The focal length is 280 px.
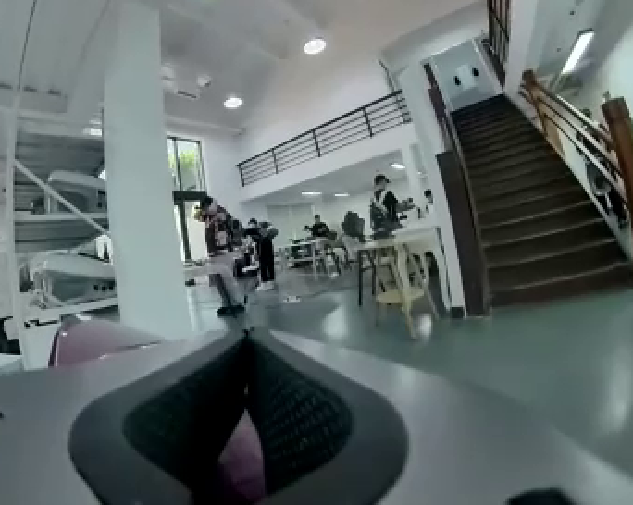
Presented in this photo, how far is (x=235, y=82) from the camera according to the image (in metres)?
6.759

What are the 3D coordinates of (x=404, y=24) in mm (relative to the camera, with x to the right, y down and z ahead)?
(2363, -5152, 5285)

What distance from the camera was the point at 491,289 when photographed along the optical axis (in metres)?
2.268

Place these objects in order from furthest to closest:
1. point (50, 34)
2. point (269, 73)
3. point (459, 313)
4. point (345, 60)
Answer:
1. point (269, 73)
2. point (345, 60)
3. point (459, 313)
4. point (50, 34)

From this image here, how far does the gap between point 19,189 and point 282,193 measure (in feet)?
21.937

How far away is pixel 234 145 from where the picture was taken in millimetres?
7942

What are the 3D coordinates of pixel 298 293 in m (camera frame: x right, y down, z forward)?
(-0.265, 0.643, 4.469)

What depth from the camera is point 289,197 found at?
7967 mm

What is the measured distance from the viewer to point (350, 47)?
6046mm

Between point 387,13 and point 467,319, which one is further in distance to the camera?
point 387,13

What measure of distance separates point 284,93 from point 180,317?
7687 millimetres

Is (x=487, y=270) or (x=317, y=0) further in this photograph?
(x=317, y=0)

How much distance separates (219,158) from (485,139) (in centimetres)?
671.3

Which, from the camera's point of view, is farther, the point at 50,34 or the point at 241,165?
the point at 241,165

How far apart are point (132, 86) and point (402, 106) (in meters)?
6.466

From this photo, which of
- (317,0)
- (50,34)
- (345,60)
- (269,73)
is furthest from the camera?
(269,73)

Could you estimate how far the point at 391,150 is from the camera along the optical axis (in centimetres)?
613.1

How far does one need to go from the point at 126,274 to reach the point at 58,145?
0.833 meters

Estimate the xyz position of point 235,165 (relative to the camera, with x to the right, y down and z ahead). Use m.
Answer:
(-2.401, -2.614, 7.917)

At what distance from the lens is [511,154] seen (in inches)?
132.48

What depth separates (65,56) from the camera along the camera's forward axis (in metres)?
1.274

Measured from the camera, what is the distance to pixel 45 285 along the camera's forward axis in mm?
890

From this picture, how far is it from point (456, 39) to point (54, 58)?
821.6 centimetres
